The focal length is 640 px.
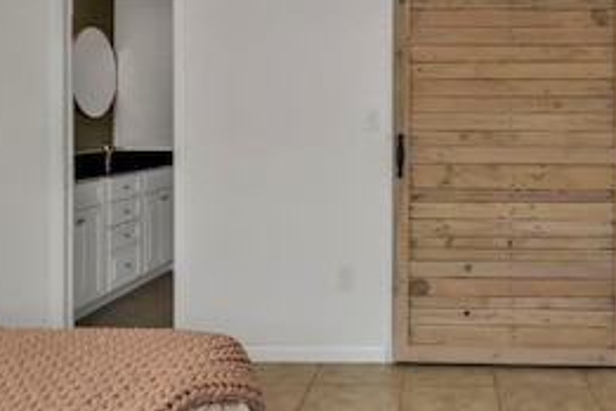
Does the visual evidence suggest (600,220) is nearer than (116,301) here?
Yes

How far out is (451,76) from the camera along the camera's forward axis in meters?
3.25

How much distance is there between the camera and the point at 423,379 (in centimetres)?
337

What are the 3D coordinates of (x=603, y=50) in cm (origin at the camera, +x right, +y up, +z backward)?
(154, 80, -307)

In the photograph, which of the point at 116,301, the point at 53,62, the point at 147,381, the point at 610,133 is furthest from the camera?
the point at 116,301

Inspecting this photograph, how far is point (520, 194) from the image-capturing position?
3264mm

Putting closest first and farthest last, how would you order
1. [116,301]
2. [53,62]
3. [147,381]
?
[147,381], [53,62], [116,301]

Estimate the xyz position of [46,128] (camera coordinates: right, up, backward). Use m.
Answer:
(-1.41, 0.46, -3.85)

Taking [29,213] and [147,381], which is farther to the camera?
[29,213]

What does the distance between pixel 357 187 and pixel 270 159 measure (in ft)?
1.65

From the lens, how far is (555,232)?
325 cm

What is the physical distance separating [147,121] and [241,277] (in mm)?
2487

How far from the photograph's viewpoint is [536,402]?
3021 mm

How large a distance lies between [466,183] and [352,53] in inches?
36.3

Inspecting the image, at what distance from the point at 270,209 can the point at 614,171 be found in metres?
1.85

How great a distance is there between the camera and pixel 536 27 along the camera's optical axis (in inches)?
123

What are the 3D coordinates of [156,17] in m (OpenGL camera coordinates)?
(-1.21, 1.59, -5.50)

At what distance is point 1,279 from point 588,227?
3.24 metres

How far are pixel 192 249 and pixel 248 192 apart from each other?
1.44 ft

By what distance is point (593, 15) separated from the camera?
305 centimetres

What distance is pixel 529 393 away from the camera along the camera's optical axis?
3.12 m

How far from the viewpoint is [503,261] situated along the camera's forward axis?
3.33 m
